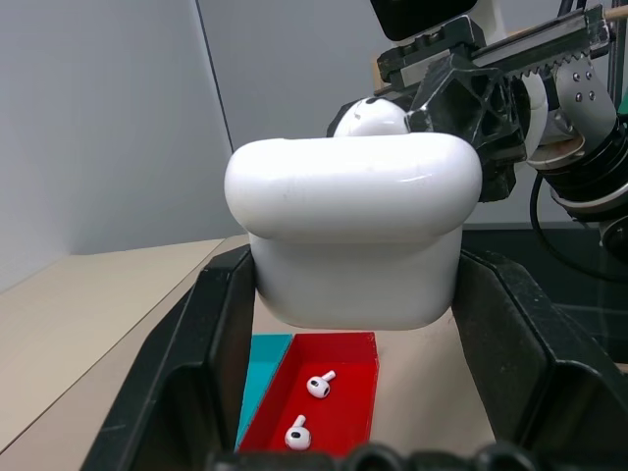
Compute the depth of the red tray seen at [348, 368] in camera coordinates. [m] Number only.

0.334

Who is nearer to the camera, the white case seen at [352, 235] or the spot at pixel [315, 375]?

white case seen at [352, 235]

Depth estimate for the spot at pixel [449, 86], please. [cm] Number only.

8.8

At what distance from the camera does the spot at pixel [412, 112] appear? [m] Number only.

0.087

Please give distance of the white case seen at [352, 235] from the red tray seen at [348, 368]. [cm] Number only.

28.5

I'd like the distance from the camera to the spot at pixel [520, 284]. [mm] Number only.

72

